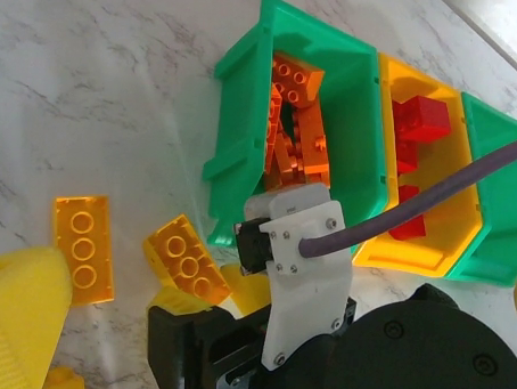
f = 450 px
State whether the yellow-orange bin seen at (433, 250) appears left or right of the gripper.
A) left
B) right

B

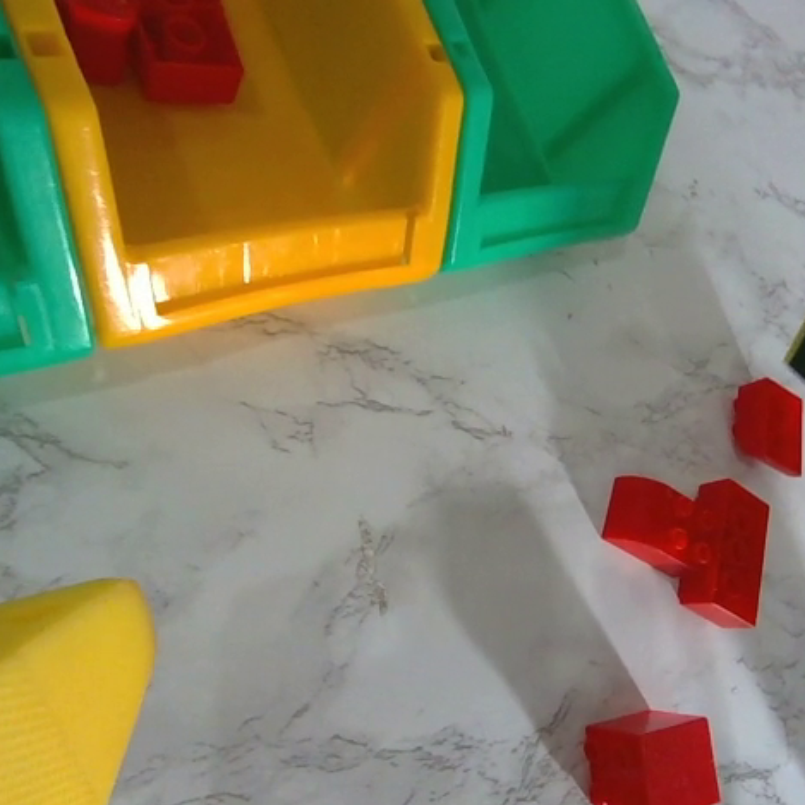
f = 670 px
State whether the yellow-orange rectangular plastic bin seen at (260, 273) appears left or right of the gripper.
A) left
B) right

A

